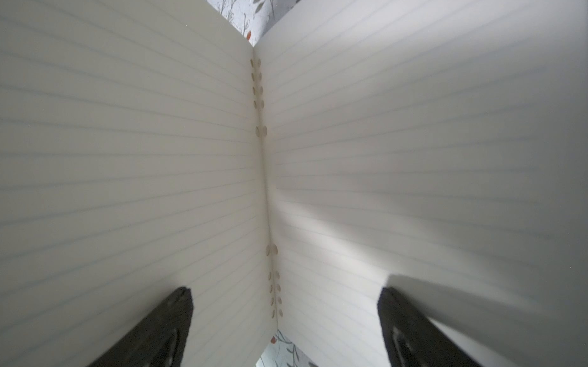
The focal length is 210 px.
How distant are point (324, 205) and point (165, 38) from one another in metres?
0.105

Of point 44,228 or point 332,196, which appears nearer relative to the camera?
point 44,228

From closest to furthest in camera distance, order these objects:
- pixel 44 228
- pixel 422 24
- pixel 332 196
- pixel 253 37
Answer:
1. pixel 44 228
2. pixel 422 24
3. pixel 332 196
4. pixel 253 37

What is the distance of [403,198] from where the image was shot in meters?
0.094

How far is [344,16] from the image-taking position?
9.2 cm

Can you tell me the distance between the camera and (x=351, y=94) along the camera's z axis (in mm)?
98

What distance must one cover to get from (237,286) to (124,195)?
0.286ft

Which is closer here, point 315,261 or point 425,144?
point 425,144

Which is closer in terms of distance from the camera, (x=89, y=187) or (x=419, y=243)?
(x=89, y=187)

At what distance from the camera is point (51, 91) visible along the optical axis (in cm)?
5.6

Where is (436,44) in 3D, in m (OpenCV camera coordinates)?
(0.050, -0.045, 0.074)

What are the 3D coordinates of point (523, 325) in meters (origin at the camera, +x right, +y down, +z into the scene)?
(0.071, 0.041, 0.069)

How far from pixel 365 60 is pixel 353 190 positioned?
55 mm

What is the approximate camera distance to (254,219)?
14.8 cm

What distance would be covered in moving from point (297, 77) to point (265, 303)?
0.146 meters

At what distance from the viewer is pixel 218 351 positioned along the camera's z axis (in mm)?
116

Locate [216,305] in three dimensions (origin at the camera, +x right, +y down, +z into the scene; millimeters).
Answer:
(-43, 62, 116)

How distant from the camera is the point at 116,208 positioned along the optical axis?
68 millimetres

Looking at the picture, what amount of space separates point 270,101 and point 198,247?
93mm

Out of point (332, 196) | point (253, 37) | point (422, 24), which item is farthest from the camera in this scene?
point (253, 37)

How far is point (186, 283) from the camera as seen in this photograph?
95mm

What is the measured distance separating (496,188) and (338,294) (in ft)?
0.282

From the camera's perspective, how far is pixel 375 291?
0.337 ft
